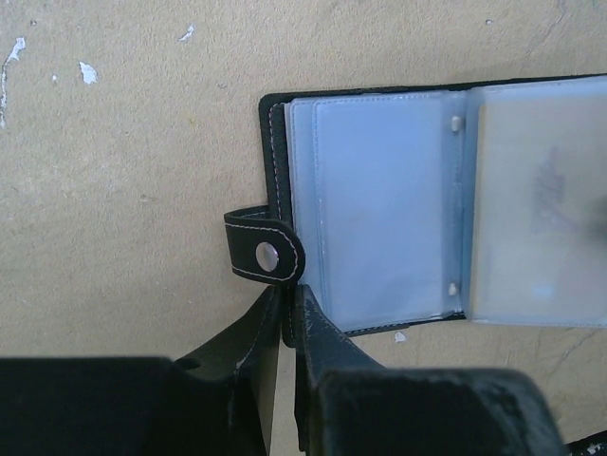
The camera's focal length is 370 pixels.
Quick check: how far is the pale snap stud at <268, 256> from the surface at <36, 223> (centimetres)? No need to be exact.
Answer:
Best guess: 9 cm.
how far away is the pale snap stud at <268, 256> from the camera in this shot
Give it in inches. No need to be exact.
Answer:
5 in or so.
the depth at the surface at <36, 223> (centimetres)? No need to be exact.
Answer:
I'd say 13 cm.
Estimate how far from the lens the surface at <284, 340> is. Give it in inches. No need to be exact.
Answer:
Around 6 in.
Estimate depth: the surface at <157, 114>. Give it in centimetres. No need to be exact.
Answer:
The surface at <157, 114> sits about 13 cm away.
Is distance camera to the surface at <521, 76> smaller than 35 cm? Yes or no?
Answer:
Yes.
